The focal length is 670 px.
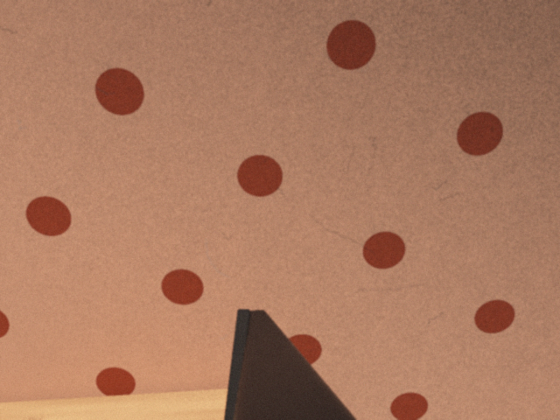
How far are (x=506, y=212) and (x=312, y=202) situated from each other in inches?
1.49

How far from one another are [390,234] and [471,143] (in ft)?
0.077

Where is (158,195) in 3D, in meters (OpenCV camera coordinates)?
(-0.023, -0.003, 0.127)

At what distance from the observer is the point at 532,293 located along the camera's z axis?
0.137 metres

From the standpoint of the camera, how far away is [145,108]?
0.120 m

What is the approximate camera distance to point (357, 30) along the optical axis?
0.114m

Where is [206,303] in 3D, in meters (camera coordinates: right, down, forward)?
(-0.015, 0.019, 0.138)

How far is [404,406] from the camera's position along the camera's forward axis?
150mm

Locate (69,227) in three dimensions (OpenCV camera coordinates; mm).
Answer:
(-41, 3, 130)

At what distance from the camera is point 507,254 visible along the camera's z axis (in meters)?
0.133

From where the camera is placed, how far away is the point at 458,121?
0.121 m

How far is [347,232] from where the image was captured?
131 millimetres

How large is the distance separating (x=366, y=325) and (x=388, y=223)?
2.4cm

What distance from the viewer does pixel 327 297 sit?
0.450ft

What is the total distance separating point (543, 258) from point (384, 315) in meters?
0.034

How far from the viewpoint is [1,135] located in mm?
122
